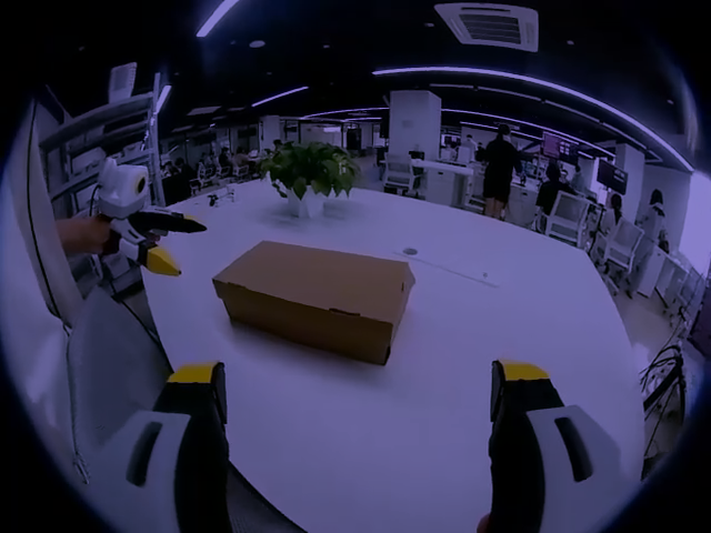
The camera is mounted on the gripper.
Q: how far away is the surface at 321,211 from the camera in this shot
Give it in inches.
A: 36.3
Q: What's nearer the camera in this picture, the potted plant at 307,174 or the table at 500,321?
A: table
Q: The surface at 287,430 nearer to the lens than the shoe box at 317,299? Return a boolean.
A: true
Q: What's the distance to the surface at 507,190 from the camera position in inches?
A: 89.7
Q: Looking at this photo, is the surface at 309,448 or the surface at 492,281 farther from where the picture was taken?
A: surface at 492,281
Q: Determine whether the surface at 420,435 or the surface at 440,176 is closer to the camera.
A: surface at 420,435
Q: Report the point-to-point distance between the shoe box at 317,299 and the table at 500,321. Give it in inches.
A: 13.5
